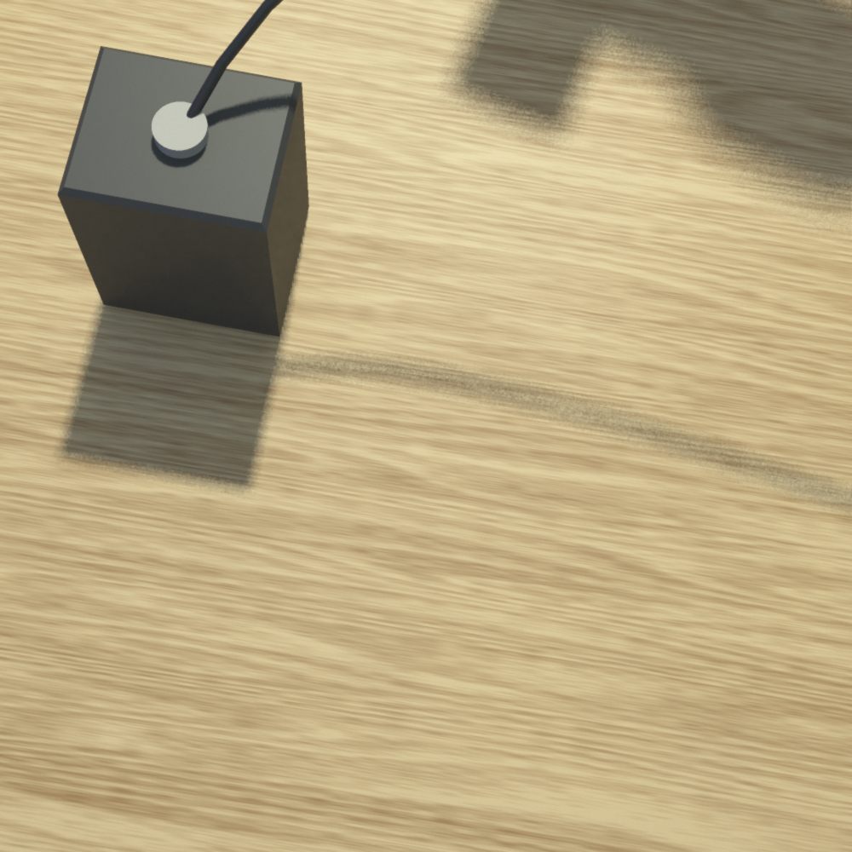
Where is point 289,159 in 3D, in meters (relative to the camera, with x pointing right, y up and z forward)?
(-0.044, 0.087, 0.452)

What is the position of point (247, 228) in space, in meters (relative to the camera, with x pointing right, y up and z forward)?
(-0.055, 0.061, 0.432)

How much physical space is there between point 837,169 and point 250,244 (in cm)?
24.8

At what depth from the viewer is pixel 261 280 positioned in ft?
1.533

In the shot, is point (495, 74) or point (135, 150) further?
point (495, 74)

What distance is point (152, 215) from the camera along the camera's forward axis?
1.426 feet

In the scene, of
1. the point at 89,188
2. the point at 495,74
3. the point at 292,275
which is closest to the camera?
the point at 89,188

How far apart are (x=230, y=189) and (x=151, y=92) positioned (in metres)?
0.043

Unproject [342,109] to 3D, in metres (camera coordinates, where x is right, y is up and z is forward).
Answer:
(-0.033, 0.124, 0.547)

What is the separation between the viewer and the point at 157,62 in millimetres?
446

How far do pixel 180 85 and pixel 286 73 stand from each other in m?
0.113

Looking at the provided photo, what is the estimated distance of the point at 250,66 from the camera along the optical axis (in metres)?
0.551

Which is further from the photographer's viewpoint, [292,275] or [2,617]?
[292,275]

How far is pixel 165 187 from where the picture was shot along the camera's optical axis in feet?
1.419

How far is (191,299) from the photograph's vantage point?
49.4cm

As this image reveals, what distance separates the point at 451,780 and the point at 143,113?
0.790 ft

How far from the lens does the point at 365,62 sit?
1.818 ft

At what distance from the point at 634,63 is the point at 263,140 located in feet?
0.623

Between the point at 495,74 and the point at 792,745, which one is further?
the point at 495,74

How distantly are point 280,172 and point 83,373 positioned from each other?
0.397 feet

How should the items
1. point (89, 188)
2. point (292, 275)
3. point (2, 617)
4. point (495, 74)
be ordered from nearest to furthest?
point (89, 188) < point (2, 617) < point (292, 275) < point (495, 74)

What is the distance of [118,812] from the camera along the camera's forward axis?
0.459 meters

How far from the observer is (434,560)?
0.492 metres
